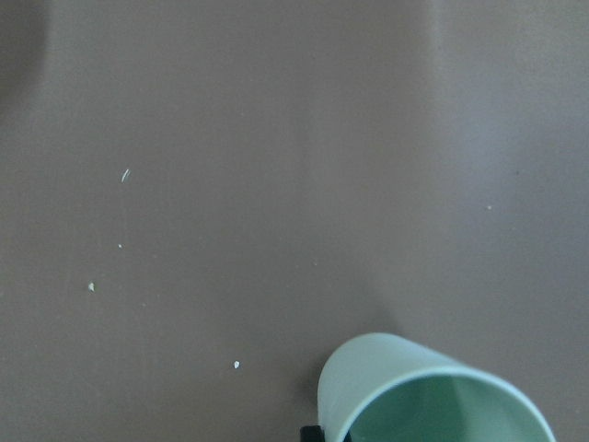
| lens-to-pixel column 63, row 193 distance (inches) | 8.9 |
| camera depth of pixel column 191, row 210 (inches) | 8.8 |
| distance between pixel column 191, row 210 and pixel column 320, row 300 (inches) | 3.2 |
